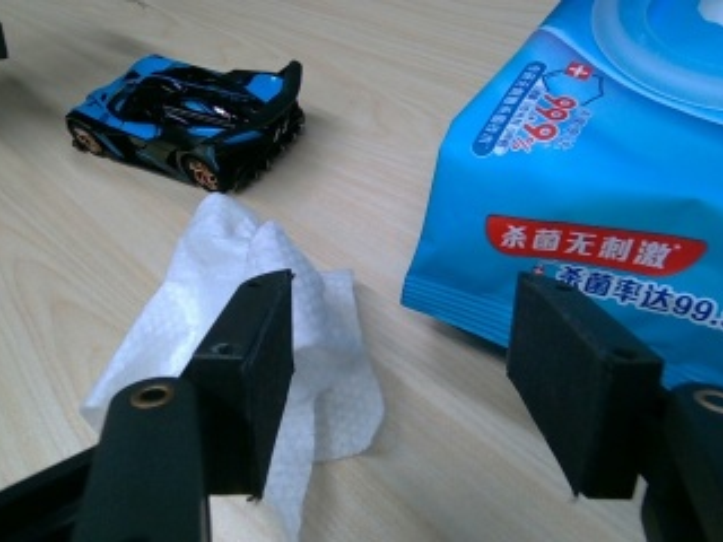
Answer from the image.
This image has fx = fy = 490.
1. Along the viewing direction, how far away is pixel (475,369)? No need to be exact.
Maybe 16 centimetres.
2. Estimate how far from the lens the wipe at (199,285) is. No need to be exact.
Looks like 16 centimetres.
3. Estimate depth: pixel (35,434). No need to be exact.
Roughly 17 centimetres from the viewpoint.
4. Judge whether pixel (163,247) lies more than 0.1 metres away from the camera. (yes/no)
Yes.
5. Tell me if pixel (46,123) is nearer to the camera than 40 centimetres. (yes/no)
Yes.
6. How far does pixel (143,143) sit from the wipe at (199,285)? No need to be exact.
About 11 centimetres apart.
